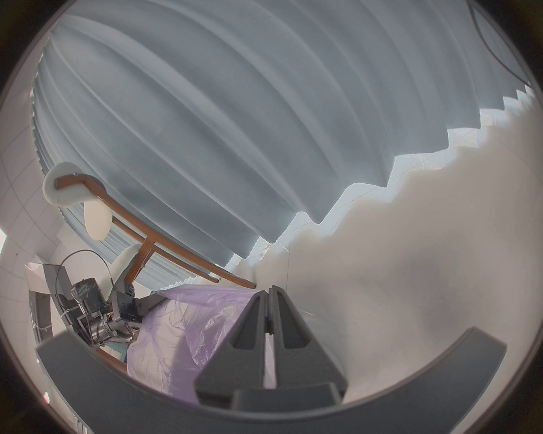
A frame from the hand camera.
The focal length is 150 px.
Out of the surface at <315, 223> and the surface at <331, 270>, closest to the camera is the surface at <331, 270>.
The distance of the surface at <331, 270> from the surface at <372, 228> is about 0.147 m.
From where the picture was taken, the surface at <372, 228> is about 0.316 m away.
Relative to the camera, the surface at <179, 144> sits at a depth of 0.337 m.
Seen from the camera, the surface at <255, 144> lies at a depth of 0.302 m.
